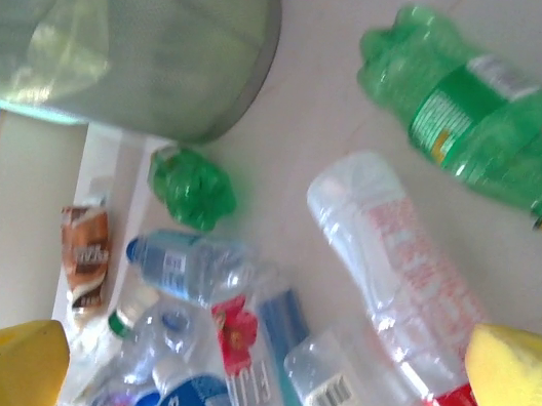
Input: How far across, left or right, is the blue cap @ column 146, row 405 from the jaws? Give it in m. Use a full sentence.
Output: Seen from the wrist camera, the blue cap @ column 146, row 405 is offset from the fingertips by 0.111 metres to the left.
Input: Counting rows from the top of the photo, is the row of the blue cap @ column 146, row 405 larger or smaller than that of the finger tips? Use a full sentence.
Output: The row number is larger for the blue cap @ column 146, row 405.
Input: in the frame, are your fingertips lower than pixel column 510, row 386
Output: No.
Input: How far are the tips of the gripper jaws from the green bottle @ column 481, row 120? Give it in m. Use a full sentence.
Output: The distance separating the green bottle @ column 481, row 120 from the fingertips is 0.150 metres.
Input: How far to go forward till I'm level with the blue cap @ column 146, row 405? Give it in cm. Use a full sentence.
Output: Along the gripper's pointing direction, the blue cap @ column 146, row 405 lies ahead of the fingertips by 17.8 centimetres.
